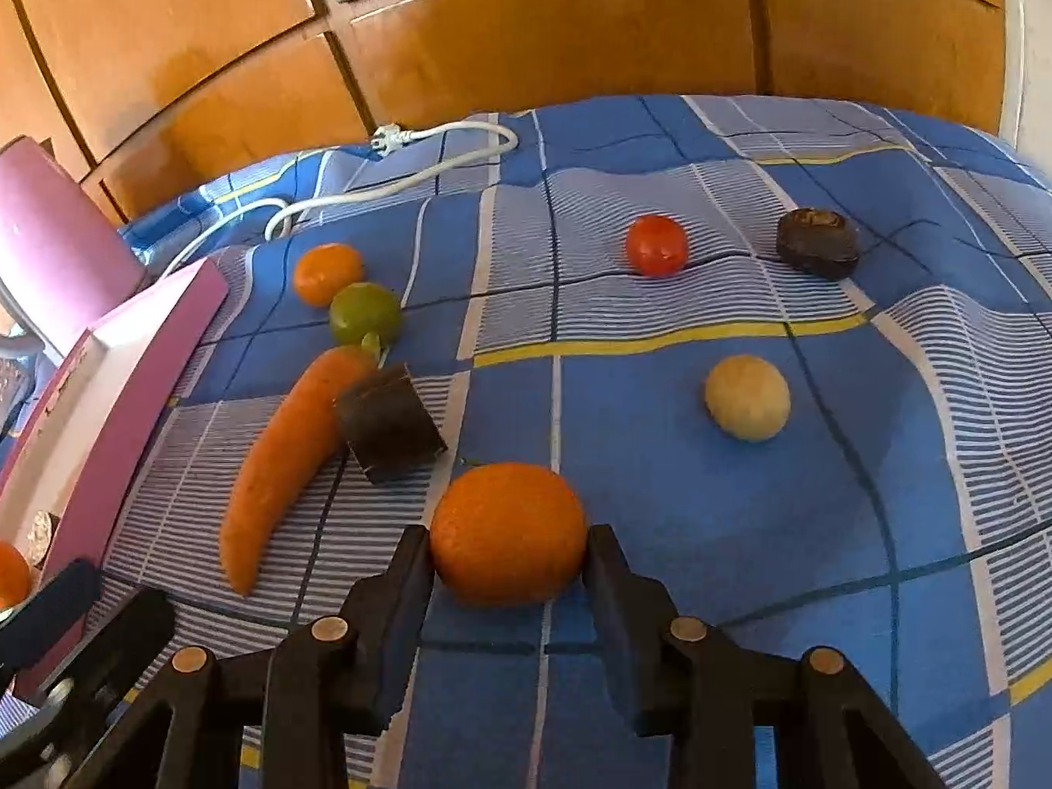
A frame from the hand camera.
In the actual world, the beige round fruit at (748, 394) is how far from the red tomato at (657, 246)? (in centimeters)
8.8 centimeters.
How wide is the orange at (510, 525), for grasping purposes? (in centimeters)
3.6 centimeters.
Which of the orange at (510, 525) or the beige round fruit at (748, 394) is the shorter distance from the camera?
The orange.
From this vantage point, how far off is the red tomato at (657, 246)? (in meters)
0.187 meters.
